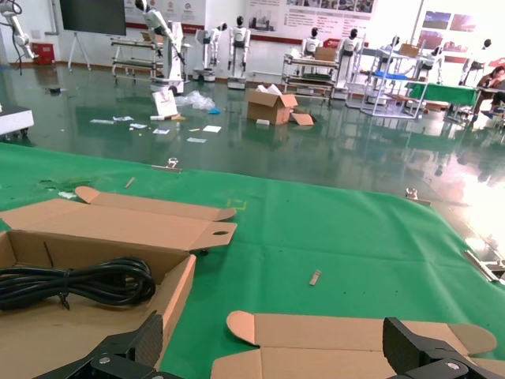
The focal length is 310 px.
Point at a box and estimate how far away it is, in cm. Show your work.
Pixel: (271, 106)
Edges: (248, 105), (290, 110)
Size in pixels = √((290 − 248)² + (110 − 105)²) = 42 px
Physical size ≈ 57.1 cm
Distance from the camera = focal length × physical size ÷ size in pixels = 310 × 57.1 ÷ 42 = 421.5 cm
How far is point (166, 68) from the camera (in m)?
5.003
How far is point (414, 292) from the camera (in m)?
0.434
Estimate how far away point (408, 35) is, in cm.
504.5
